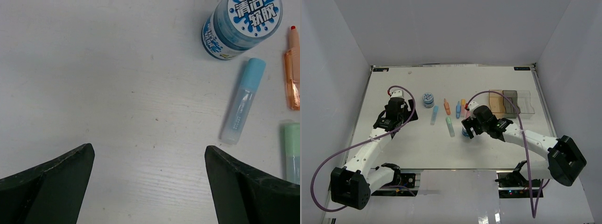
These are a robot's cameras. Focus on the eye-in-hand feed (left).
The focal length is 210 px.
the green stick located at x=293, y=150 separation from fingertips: 23.4 centimetres
